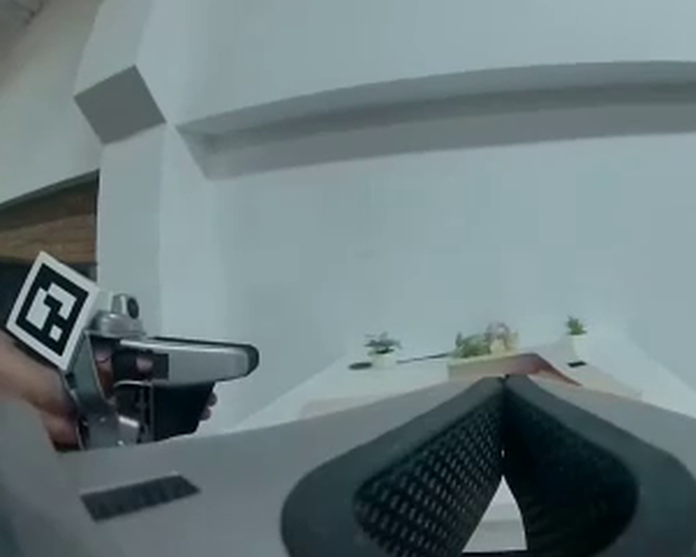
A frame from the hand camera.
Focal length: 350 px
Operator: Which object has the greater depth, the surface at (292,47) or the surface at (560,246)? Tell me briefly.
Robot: The surface at (292,47) is farther.
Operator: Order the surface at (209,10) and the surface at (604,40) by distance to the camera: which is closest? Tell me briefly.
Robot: I'd say the surface at (604,40).
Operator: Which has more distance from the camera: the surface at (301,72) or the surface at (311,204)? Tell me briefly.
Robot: Probably the surface at (311,204).
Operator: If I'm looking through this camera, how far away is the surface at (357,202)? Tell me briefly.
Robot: It's roughly 103.5 centimeters from the lens.
